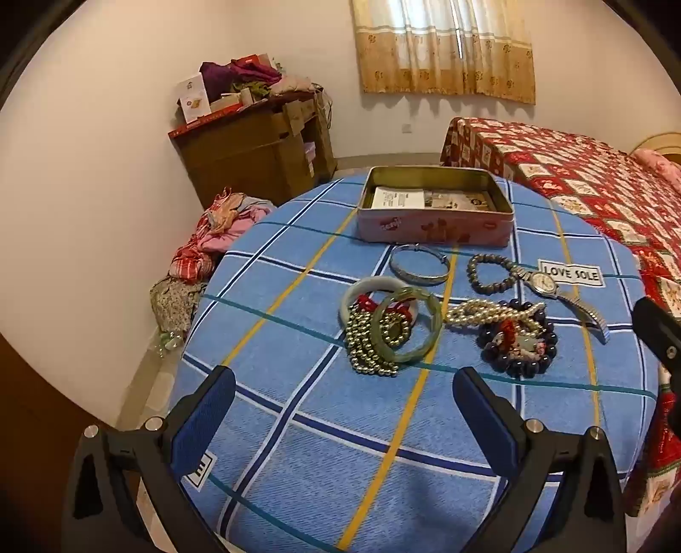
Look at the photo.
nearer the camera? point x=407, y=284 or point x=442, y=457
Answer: The closer one is point x=442, y=457.
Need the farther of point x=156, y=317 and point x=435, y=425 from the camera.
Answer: The more distant is point x=156, y=317.
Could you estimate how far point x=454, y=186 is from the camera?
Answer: It's 392 mm away.
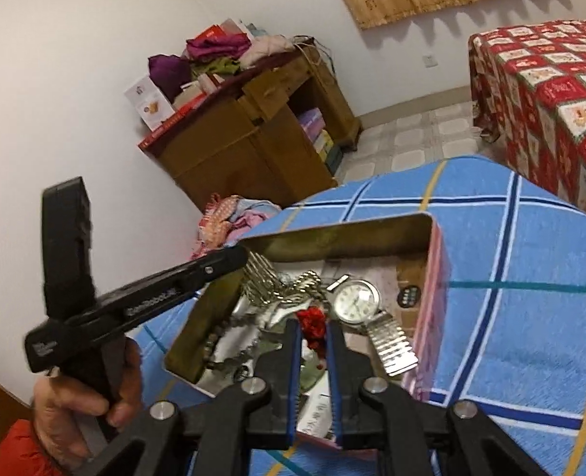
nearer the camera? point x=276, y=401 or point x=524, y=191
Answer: The closer one is point x=276, y=401.
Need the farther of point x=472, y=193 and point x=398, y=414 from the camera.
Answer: The more distant is point x=472, y=193.
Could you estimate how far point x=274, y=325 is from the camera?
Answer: It's 236 mm away.
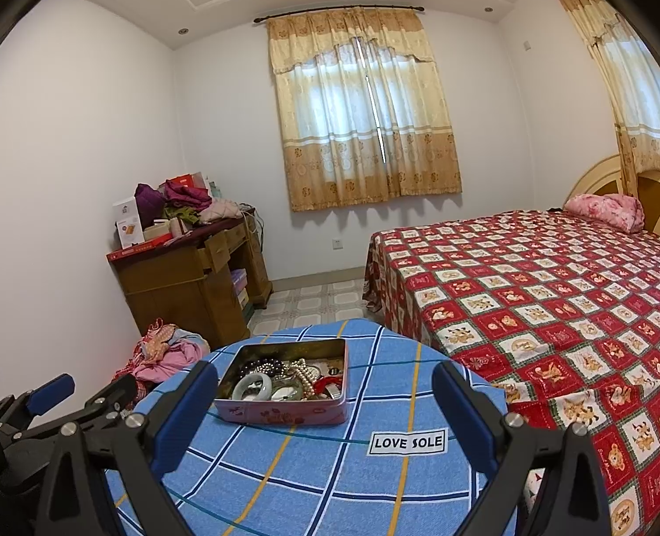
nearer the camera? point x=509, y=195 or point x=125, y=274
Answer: The closer one is point x=125, y=274.
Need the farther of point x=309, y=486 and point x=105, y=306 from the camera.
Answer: The more distant is point x=105, y=306.
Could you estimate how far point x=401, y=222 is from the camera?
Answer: It's 2341 mm away.
